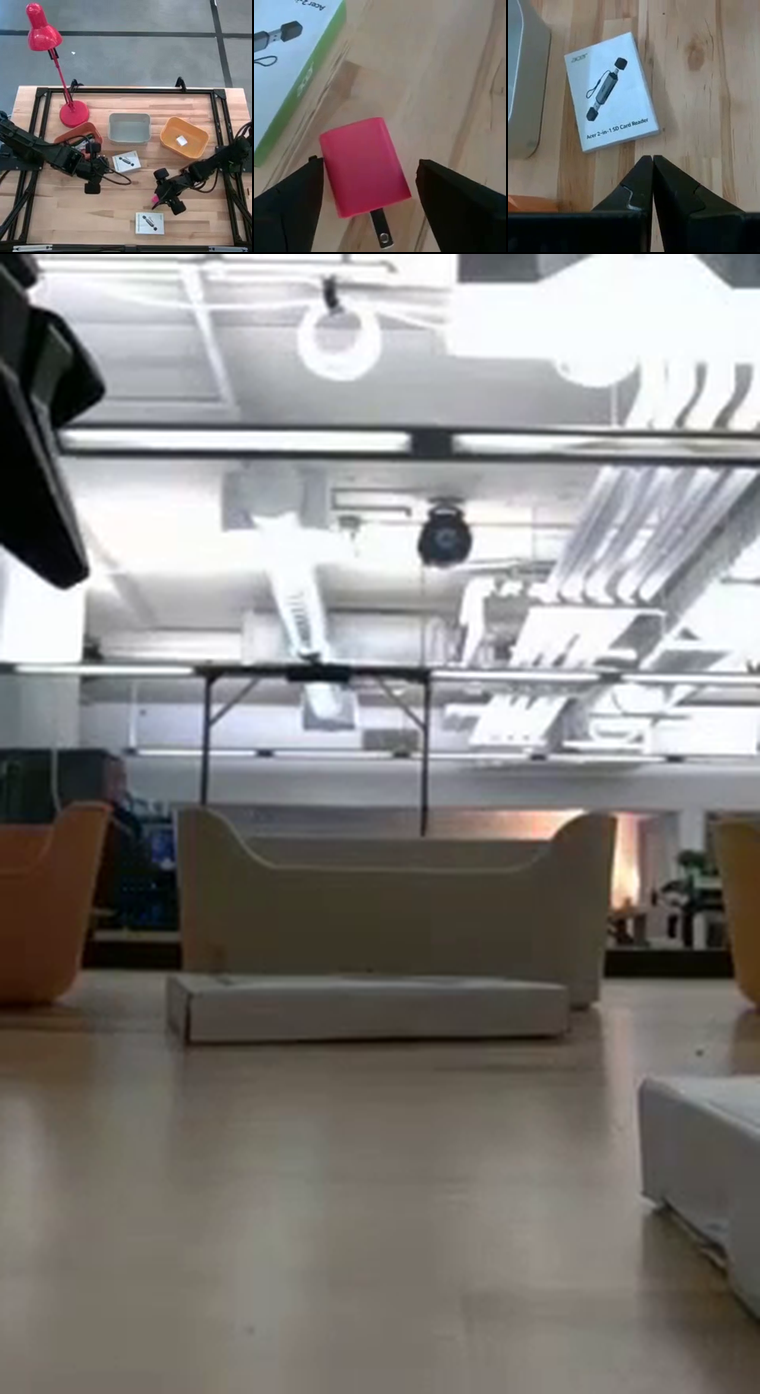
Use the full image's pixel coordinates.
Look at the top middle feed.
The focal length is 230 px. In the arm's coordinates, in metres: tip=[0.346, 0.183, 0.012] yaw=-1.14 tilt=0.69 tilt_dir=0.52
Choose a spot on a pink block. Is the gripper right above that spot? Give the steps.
Pink block: pixel (365, 166)
Where the gripper would land: (373, 164)
Gap right in the image: about -0.003 m
Gap up in the image: about -0.003 m
Image right, in the arm's axes = (cos(yaw), sin(yaw)) = (cos(-1.14), sin(-1.14)) = (0.418, -0.909)
Image up, in the arm's axes = (-sin(yaw), cos(yaw)) = (0.909, 0.418)
Move = gap right * image right + gap up * image up = -0.003 * (0.418, -0.909) + (-0.003) * (0.909, 0.418) = (-0.004, 0.001) m
Target = tip + move = (0.346, 0.183) + (-0.004, 0.001) = (0.342, 0.184) m
Distance to move = sqrt((-0.004)^2 + 0.001^2) = 0.004 m
Lined up (within 0.02 m)? 0.004 < 0.02, so yes
